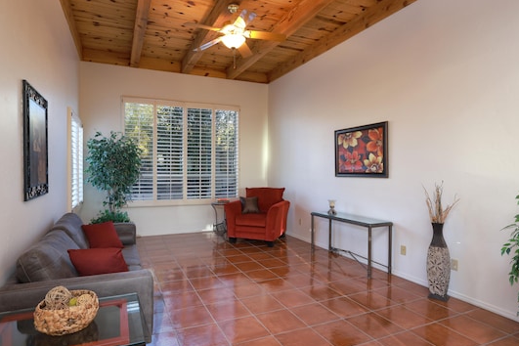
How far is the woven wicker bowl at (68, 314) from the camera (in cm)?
150.5
